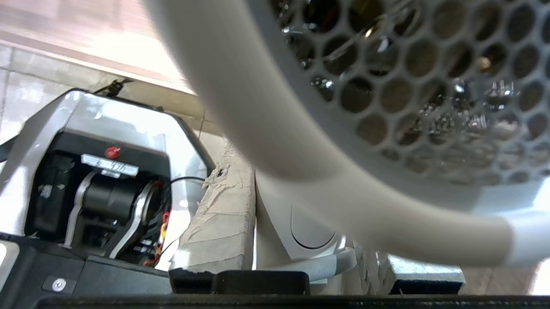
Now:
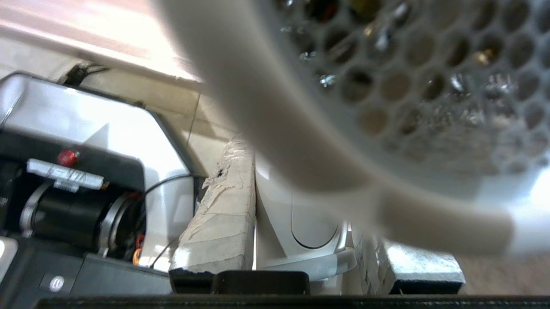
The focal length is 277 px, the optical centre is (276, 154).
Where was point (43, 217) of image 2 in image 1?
[91, 197]
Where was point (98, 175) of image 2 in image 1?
[134, 165]
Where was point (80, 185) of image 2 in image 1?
[121, 173]
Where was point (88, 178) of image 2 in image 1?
[127, 167]
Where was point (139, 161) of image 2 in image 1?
[165, 154]
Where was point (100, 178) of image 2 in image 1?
[136, 168]
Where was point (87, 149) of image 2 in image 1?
[126, 145]
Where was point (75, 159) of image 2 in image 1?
[117, 153]
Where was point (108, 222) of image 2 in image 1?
[141, 202]
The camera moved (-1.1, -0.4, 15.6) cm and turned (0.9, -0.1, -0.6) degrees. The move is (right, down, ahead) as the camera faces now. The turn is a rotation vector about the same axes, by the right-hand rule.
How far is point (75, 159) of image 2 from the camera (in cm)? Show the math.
Same point in image 1: (117, 153)
Lens distortion: small
Corrected for the turn = (117, 153) rotated by (-0.9, 0.1, 0.6) degrees = (118, 156)
Disparity in x = 118 - 75 = 43 px
Pixels from centre = 118 - 276 = -158 px
Depth = (focal length * move right - pixels from centre * move ahead) / disparity = (277 * (-1.1) - (-158) * 15.6) / 43 = (-304.7 - (-2464.8)) / 43 = 2160.1 / 43 = 50.2 cm
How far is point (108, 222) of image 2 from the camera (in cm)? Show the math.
Same point in image 1: (141, 202)
Lens distortion: small
Corrected for the turn = (141, 202) rotated by (-0.9, 0.1, 0.6) degrees = (141, 205)
Disparity in x = 141 - 108 = 33 px
Pixels from centre = 141 - 276 = -135 px
Depth = (focal length * move right - pixels from centre * move ahead) / disparity = (277 * (-1.1) - (-135) * 15.6) / 33 = (-304.7 - (-2106)) / 33 = 1801.3 / 33 = 54.6 cm
